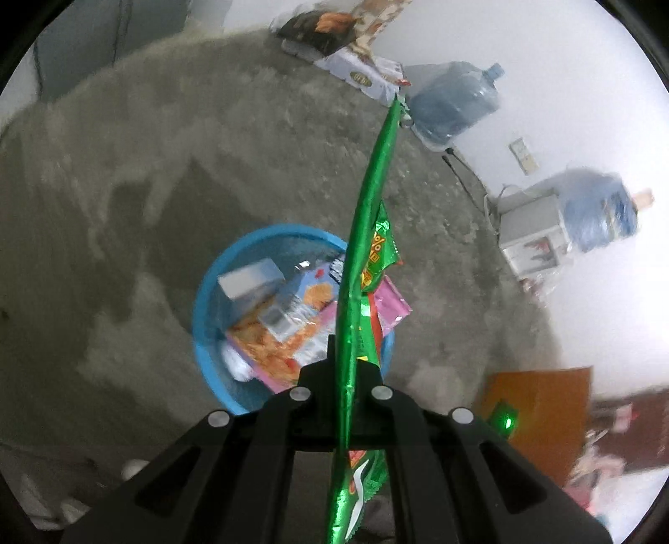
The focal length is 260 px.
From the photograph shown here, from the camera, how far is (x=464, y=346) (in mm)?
792

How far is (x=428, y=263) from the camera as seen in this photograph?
2.528 ft

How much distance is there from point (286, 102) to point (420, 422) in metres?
0.816

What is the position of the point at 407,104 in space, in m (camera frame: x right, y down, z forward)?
(0.312, -0.776, 0.899)

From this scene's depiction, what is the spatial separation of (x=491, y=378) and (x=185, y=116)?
134.0cm

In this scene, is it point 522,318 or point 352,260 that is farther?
point 522,318

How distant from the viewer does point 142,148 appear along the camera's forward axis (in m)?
0.393

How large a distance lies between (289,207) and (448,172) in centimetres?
82.4

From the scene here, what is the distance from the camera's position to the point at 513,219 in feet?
3.569

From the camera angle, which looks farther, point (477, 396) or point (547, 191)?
point (547, 191)

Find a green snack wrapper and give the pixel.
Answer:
(364,234)

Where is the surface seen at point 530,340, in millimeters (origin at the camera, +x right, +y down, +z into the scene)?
(1135, 337, 1166)

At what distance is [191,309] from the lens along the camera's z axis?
412mm

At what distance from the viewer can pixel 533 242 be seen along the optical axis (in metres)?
0.960

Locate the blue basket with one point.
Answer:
(209,289)

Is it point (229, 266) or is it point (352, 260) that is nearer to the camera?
point (352, 260)

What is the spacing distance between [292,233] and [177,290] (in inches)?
10.20

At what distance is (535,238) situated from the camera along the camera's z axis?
93.7cm

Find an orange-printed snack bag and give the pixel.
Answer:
(272,339)

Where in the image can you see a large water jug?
(456, 101)

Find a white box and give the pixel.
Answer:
[251,280]

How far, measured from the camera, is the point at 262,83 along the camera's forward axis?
1.945ft
